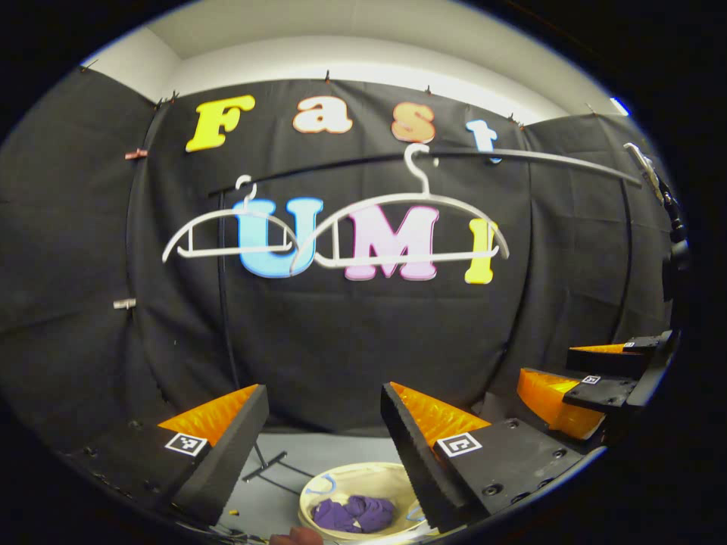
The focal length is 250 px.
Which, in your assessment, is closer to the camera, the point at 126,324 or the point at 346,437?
the point at 126,324

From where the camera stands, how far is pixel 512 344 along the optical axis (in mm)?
1006

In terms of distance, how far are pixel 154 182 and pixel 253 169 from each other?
17.70 inches

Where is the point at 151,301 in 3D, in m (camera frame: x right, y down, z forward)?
(-0.865, 0.142, 0.711)

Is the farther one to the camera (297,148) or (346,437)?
(346,437)

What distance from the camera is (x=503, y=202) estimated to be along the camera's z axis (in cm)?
94.9

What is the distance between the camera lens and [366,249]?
0.85 meters

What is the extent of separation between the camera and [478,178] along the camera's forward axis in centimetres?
91.0

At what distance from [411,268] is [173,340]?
1043 mm

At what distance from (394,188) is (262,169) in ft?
1.62

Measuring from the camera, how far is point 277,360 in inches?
32.99

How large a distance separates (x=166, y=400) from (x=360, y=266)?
120.7 cm

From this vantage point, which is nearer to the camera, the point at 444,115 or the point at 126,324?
the point at 126,324

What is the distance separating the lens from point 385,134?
0.82 meters

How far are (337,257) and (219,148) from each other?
67.2 cm

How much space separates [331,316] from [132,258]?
86.2cm

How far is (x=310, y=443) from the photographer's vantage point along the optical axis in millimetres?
878

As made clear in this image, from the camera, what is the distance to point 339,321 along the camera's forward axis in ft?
2.77

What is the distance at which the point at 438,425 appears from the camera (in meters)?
0.09

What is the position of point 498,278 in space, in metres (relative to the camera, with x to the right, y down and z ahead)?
(0.607, 0.032, 0.960)

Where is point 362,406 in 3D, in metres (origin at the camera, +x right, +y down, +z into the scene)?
(0.020, 0.678, 0.930)
